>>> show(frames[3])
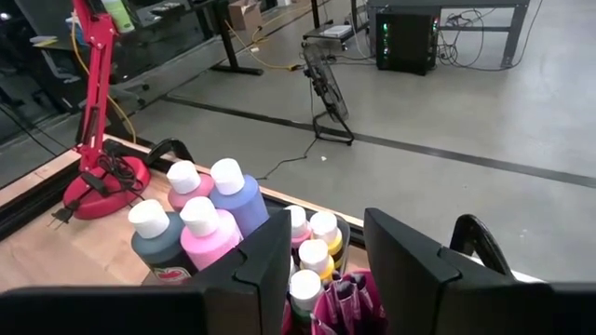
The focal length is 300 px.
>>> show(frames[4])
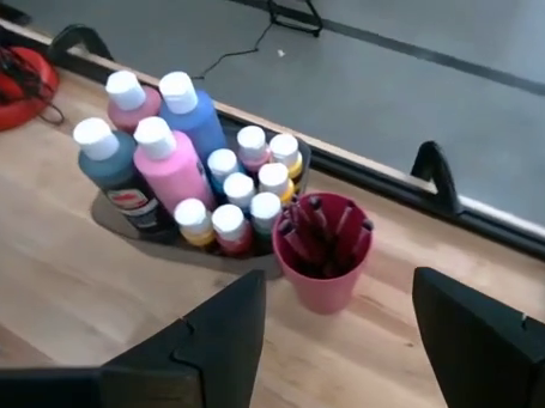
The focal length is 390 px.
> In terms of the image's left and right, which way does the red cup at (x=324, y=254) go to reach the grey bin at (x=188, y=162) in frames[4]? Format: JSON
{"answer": "left"}
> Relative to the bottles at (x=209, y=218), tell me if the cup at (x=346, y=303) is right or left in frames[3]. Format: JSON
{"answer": "right"}
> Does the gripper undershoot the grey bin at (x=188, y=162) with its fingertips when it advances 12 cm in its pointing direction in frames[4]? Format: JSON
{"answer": true}
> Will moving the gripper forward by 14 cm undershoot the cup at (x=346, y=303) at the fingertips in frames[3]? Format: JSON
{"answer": false}
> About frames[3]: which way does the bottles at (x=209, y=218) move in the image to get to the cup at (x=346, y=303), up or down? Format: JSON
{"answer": "down"}
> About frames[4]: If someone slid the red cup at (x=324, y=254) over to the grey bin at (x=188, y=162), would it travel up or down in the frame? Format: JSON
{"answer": "up"}
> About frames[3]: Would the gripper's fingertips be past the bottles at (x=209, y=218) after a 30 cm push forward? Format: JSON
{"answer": true}
